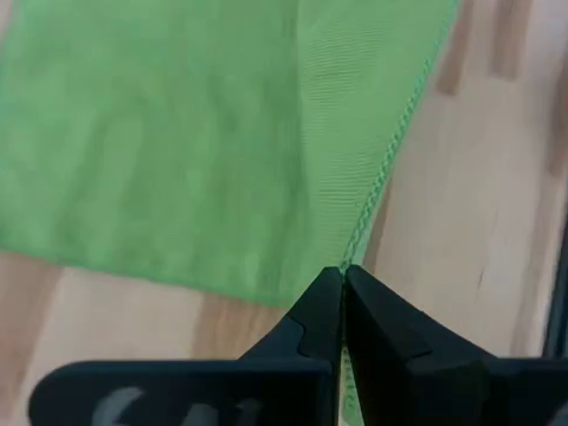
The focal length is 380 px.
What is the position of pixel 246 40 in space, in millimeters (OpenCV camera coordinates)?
(-25, -119, 267)

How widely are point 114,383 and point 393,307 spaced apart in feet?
0.182

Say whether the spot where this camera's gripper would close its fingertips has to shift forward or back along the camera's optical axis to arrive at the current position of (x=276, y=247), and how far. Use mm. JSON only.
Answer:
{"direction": "forward", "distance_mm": 139}

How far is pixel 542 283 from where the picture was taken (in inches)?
10.23

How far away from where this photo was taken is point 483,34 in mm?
280

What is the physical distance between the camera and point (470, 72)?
275 millimetres

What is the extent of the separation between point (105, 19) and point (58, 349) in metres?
0.217

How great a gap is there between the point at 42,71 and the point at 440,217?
0.931 feet

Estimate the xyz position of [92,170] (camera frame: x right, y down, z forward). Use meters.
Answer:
(-0.121, -0.027, 0.248)

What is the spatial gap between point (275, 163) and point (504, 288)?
181mm

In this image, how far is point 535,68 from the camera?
0.916 feet

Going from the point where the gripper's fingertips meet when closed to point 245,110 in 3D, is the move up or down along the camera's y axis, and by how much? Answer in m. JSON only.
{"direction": "up", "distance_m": 0.089}

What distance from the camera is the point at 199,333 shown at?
0.243m

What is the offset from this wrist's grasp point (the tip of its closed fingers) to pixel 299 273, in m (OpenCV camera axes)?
(-0.005, 0.019, 0.138)

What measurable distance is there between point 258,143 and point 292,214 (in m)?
0.053

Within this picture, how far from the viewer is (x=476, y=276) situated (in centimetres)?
25.7

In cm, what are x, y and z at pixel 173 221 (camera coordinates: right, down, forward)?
(-7.0, 0.6, 24.7)

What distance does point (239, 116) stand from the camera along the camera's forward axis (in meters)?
0.260

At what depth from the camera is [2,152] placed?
24.4 cm

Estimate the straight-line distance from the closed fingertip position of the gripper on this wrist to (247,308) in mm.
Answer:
148

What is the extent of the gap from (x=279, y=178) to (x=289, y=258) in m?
0.053

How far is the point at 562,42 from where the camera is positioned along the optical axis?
0.283 metres
